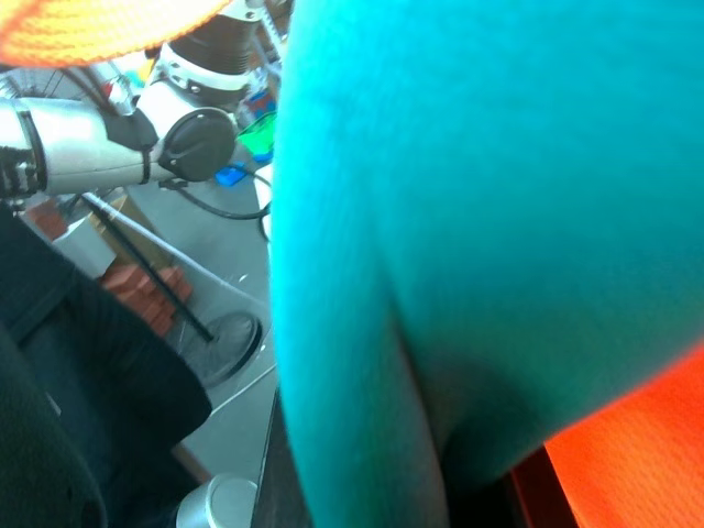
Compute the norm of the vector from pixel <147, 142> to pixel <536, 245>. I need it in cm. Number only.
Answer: 33.9
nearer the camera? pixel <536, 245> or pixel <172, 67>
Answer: pixel <536, 245>
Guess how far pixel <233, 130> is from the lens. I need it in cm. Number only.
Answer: 35.4
